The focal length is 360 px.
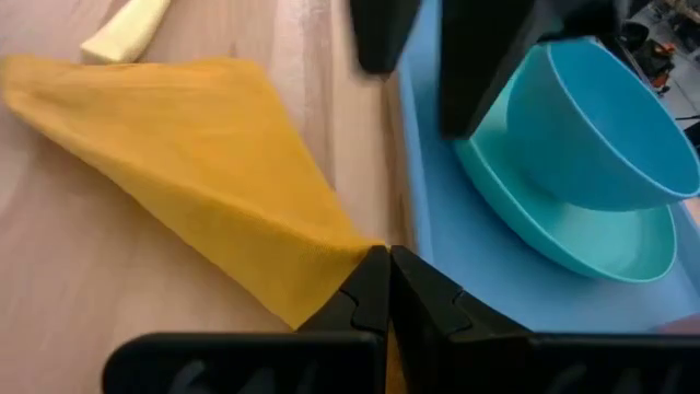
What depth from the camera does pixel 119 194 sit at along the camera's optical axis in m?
0.156

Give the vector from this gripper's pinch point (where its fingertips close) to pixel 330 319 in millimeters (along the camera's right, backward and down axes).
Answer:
(-14, 47, 2)

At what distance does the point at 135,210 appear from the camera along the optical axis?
15.6 cm

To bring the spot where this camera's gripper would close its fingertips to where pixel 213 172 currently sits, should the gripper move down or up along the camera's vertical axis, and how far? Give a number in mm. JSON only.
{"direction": "up", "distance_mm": 32}

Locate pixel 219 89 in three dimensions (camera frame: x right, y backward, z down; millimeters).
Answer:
(-75, -201, -63)

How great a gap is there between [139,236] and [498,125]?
0.878 ft

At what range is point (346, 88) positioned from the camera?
0.261 meters

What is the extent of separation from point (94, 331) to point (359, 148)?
6.61 inches

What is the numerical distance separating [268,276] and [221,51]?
5.96 inches

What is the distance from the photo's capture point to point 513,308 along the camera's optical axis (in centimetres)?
22.5

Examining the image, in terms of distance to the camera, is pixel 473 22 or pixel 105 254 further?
pixel 105 254

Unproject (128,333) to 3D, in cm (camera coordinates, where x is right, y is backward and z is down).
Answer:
(-8.5, -13.4, 5.1)

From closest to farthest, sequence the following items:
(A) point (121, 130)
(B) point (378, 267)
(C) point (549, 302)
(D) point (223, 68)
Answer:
1. (B) point (378, 267)
2. (A) point (121, 130)
3. (D) point (223, 68)
4. (C) point (549, 302)

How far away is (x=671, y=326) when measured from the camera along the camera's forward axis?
0.269 meters

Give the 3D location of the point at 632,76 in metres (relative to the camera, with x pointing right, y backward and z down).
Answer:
(0.239, -0.298, -0.105)

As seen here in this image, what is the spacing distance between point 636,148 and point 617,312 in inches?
5.35

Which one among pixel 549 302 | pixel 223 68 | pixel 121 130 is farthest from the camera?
pixel 549 302

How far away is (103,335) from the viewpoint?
13.1cm

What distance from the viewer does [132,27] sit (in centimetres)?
19.3

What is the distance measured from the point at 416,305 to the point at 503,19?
9.7 cm

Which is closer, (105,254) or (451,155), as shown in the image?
(105,254)

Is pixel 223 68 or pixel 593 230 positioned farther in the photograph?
pixel 593 230

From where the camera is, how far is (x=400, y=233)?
0.707 feet

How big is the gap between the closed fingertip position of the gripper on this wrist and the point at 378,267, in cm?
2.2

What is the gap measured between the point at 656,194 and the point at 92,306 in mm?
300

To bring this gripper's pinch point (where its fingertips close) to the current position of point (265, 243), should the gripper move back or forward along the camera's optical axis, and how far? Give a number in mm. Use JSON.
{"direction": "forward", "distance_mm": 43}

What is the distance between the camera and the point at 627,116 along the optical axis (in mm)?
303
